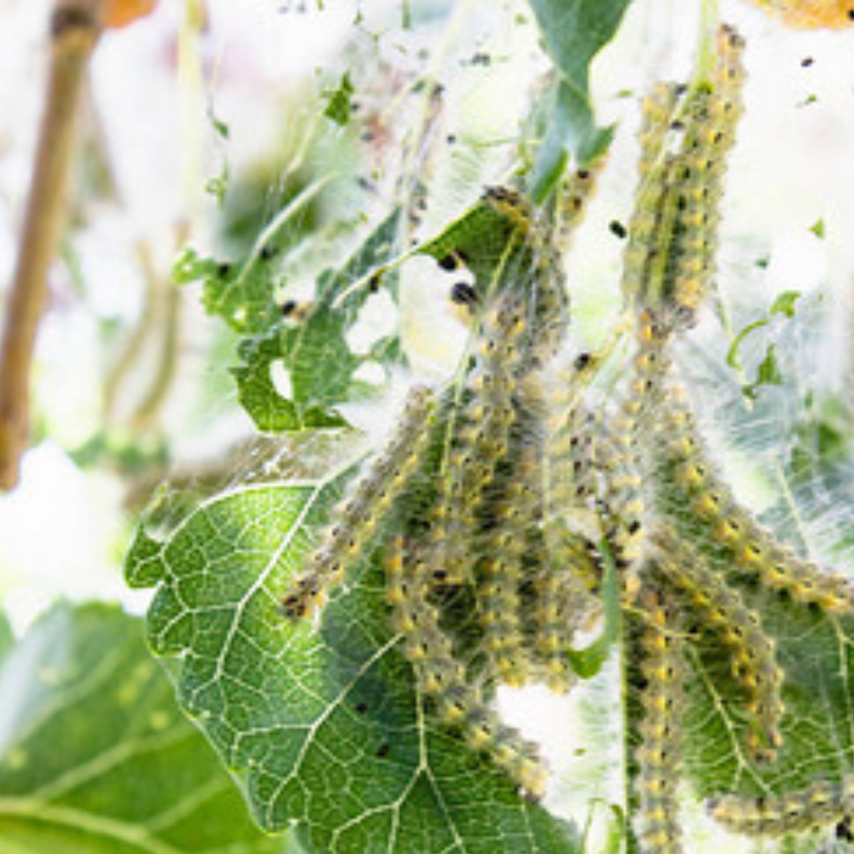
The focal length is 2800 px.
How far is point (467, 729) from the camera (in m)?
0.21
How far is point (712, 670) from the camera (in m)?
0.22
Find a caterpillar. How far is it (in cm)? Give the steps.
Position in the image: (684, 190)
Edges: (656, 323), (722, 26)
Size in pixels = √((722 − 656)² + (323 − 26)²) = 304 px
Actual size ≈ 2.2 cm
Depth = focal length × actual size / size in pixels = 2800 × 2.2 / 304 = 20.3 cm
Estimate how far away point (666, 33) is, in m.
0.22
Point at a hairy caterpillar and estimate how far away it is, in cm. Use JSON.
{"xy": [852, 806], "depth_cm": 22.3}
